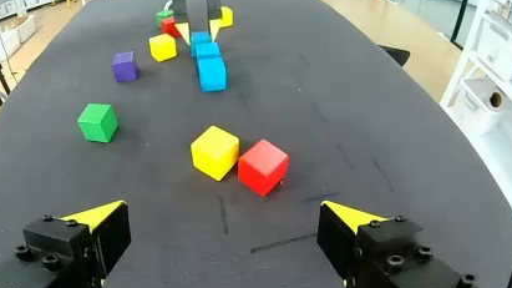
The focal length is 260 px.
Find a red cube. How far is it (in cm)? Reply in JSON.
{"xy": [263, 166], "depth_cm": 20.3}
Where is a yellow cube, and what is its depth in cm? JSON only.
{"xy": [214, 151], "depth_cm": 21.5}
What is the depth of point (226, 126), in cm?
28.1
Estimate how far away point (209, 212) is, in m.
0.204
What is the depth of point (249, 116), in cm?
29.2
